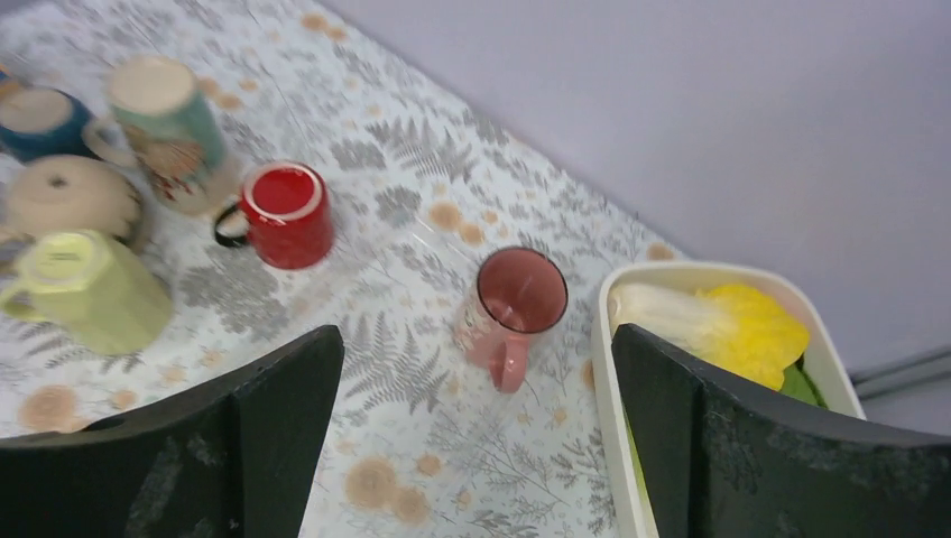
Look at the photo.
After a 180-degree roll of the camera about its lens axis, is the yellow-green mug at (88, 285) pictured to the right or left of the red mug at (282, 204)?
right
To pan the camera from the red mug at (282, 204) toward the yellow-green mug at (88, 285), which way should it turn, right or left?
left
